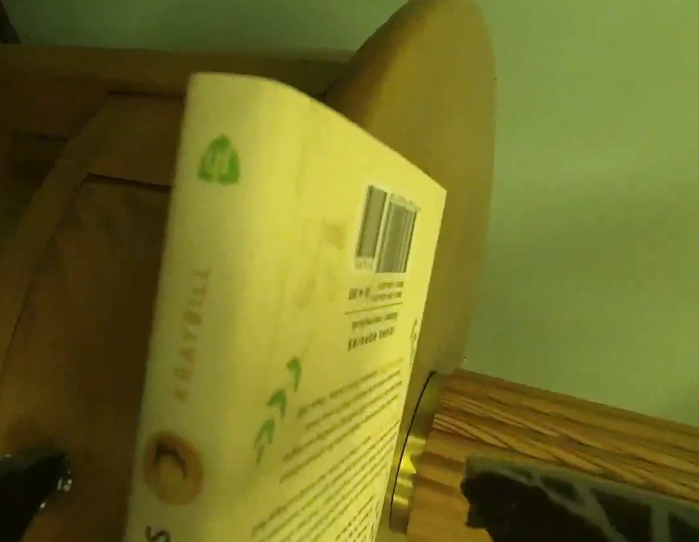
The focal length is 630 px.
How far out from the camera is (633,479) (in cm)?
32.5

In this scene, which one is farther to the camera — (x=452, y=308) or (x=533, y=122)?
(x=533, y=122)

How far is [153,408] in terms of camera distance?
88 millimetres

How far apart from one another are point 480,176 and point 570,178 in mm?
224

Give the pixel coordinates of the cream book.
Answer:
(276, 421)

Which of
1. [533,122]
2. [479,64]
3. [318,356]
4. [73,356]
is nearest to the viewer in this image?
[318,356]

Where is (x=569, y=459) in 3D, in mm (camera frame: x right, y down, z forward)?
(120, 101, 337)

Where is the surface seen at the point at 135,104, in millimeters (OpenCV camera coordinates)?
(-88, -71, 251)

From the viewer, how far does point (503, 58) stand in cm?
56.8

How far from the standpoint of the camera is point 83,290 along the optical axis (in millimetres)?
204

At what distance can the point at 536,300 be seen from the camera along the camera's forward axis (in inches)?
30.23

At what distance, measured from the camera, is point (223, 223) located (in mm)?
87

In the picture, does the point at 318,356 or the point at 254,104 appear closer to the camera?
the point at 254,104

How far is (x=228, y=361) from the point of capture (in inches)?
3.49

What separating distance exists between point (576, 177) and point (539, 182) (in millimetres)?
37

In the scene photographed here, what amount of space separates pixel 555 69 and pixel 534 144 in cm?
8.0

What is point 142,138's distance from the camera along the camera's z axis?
235 mm

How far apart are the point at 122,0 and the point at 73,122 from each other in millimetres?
463
